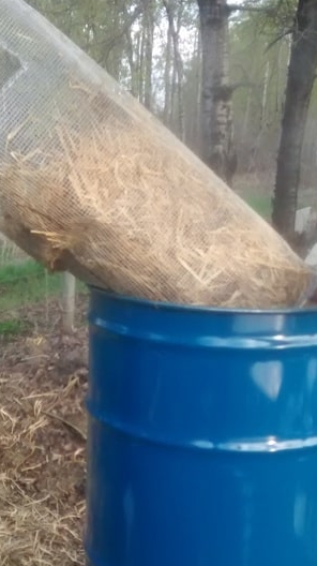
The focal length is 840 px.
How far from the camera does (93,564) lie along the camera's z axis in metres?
2.17

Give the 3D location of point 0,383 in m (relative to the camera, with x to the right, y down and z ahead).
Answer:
(-0.95, 0.60, 5.01)

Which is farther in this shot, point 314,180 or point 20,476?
point 314,180

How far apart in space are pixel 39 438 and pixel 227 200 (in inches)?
104

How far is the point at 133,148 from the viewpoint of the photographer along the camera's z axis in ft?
6.77

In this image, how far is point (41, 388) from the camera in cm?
478

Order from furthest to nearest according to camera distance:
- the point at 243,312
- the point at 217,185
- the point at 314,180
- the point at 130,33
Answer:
the point at 314,180, the point at 130,33, the point at 217,185, the point at 243,312

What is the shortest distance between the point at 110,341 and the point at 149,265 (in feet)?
0.69

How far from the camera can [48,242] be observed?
2062 millimetres

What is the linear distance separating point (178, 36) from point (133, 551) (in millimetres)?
10316

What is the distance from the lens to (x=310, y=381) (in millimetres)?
1942

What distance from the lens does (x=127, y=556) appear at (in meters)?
2.02

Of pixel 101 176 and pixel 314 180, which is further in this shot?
pixel 314 180

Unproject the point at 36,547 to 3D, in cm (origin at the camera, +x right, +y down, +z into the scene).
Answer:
(-55, 119, 370)

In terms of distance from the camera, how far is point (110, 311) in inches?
79.4

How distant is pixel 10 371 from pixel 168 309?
366 cm

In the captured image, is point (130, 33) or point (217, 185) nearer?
point (217, 185)

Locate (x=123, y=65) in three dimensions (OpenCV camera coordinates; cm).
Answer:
(-34, -213, 837)

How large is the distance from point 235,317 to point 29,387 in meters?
3.16

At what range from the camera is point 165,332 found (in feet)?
6.21

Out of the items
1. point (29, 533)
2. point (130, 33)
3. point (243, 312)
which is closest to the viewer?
point (243, 312)

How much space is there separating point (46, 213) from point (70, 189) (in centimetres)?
8

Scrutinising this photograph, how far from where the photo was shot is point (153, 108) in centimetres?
1053
